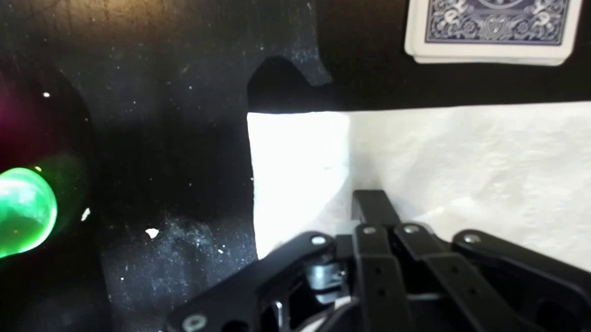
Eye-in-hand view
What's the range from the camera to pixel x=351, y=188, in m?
Approximately 0.170 m.
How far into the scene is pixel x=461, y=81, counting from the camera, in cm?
Roughly 15.5 cm from the viewpoint.
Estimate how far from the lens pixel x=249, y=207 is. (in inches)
I'd say 6.9 in.
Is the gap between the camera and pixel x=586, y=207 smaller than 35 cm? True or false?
True
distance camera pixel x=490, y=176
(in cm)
16.2 cm from the camera.
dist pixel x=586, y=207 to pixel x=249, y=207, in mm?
They're about 155 mm apart.
